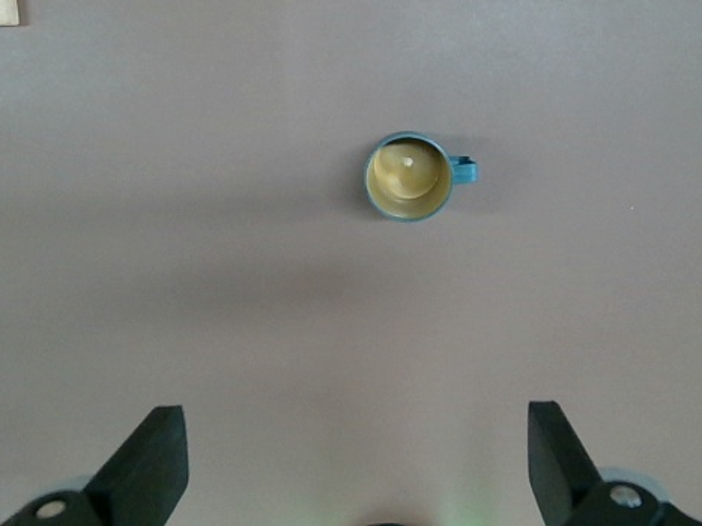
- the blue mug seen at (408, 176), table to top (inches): 1.5
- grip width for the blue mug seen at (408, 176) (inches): 3.6
